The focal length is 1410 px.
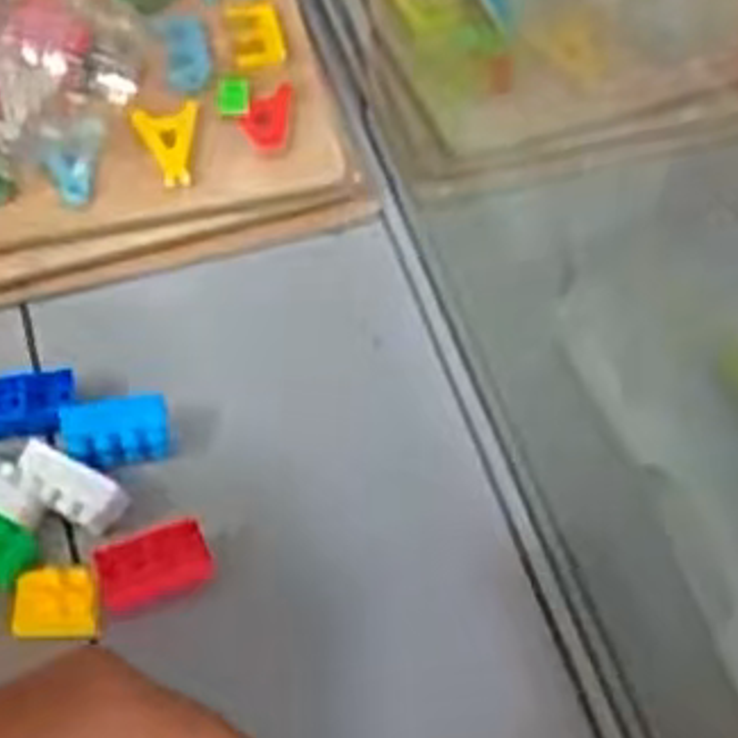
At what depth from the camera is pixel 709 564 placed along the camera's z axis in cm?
50.5

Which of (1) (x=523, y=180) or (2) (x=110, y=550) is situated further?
(1) (x=523, y=180)

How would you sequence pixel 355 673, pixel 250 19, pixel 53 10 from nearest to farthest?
pixel 355 673
pixel 53 10
pixel 250 19

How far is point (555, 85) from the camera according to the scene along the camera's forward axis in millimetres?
613

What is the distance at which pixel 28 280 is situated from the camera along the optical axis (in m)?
0.580

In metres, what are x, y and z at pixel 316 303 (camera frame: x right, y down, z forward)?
(-0.022, -0.027, 0.588)

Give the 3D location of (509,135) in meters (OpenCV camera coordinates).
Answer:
(0.060, -0.100, 0.614)

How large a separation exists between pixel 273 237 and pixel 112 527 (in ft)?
0.506

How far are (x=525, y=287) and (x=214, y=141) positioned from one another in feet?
0.470

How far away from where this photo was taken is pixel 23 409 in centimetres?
53.9

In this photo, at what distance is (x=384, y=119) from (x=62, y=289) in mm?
160

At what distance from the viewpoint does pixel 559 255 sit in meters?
0.574

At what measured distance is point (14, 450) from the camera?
0.524 meters

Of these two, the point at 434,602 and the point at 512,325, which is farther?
the point at 512,325

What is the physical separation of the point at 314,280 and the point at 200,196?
0.059 meters

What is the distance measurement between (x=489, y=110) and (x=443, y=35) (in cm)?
3.9

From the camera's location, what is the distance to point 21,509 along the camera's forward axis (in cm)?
50.7

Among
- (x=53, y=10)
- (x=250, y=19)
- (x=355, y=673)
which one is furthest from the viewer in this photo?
(x=250, y=19)

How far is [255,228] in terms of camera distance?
59.7cm

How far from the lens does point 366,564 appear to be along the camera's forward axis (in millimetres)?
529

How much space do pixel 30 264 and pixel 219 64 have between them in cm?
13.0

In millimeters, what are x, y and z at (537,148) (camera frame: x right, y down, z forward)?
(71, -94, 611)

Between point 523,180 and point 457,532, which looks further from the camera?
point 523,180
